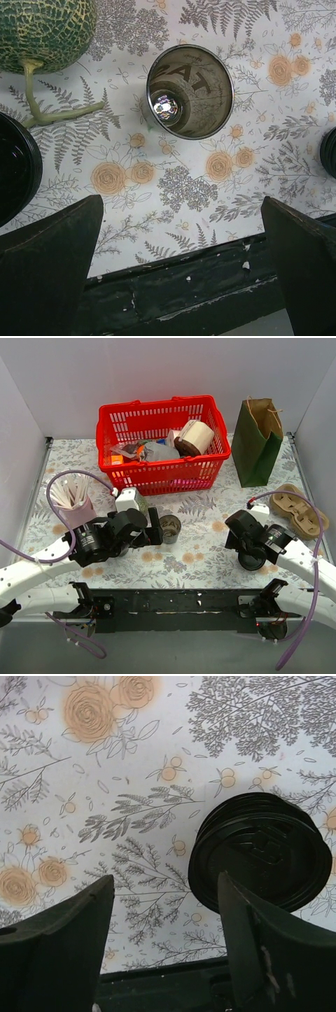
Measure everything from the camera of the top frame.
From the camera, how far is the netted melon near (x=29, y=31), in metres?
0.21 m.
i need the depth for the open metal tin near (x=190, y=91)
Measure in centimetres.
33 cm.
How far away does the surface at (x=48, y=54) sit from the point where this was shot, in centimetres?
23 cm.
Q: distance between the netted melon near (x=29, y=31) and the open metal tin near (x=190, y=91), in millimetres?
182 mm.
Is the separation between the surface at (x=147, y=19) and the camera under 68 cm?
Yep.
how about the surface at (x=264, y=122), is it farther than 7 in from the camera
Yep.
